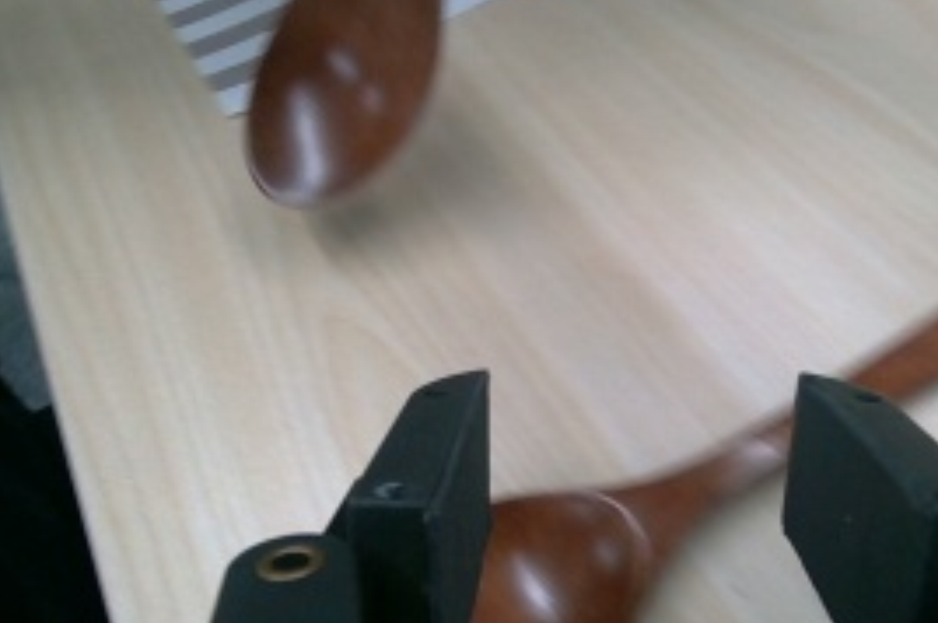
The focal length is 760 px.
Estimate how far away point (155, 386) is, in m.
0.185
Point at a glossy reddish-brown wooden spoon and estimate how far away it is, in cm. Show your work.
Pixel: (348, 64)
Edge pixels: (267, 53), (425, 98)
Span in the image = sqrt((425 - 267)^2 + (98 - 53)^2) = 164 px
True span: about 4.2 cm
Distance = focal length * true span / span in the image = 760 * 4.2 / 164 = 19.5 cm
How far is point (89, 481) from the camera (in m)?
0.173
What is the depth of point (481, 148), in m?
0.218
